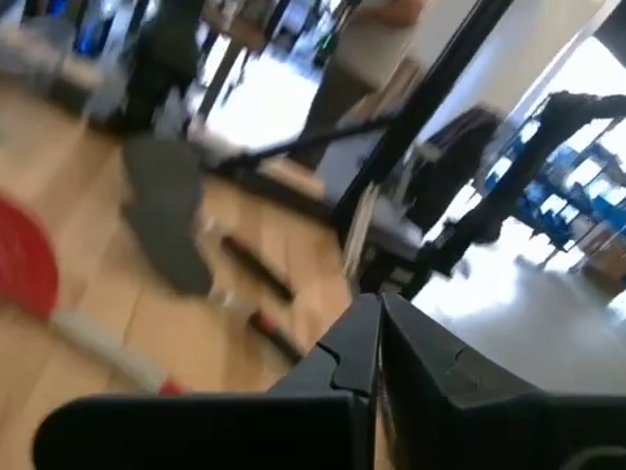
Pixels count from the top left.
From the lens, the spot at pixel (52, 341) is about 13.5 inches away.
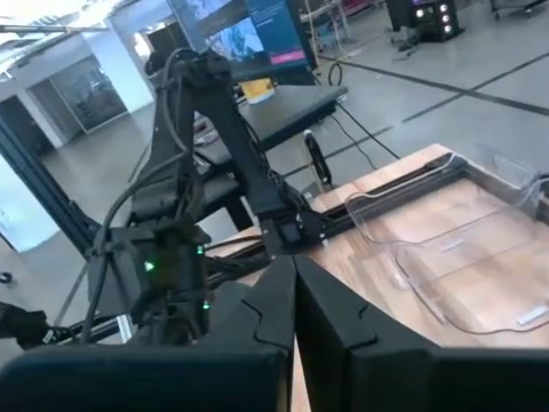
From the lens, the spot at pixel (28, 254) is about 157.4 inches away.
